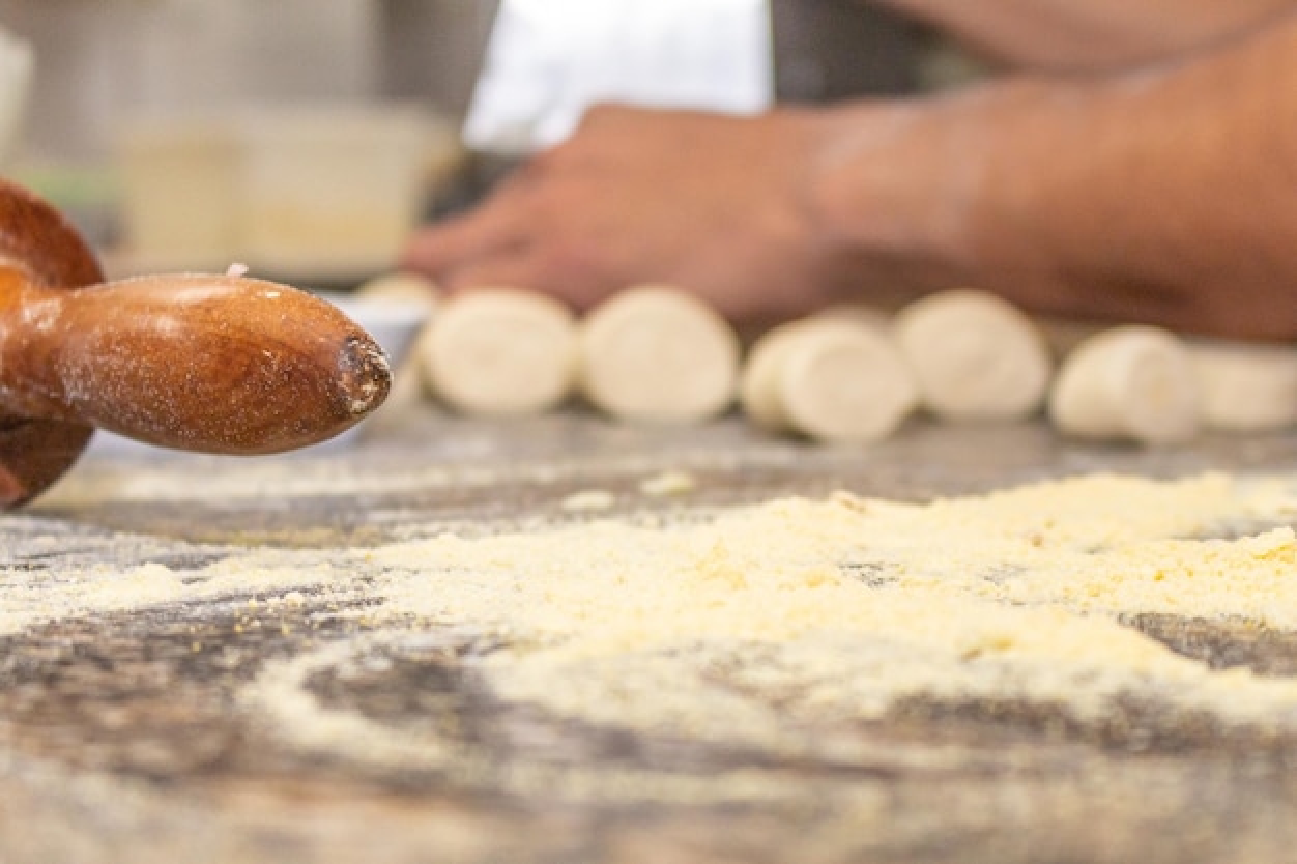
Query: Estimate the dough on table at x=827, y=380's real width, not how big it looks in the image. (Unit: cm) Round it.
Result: about 4 cm
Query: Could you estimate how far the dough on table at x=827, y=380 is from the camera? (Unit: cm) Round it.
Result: about 79 cm
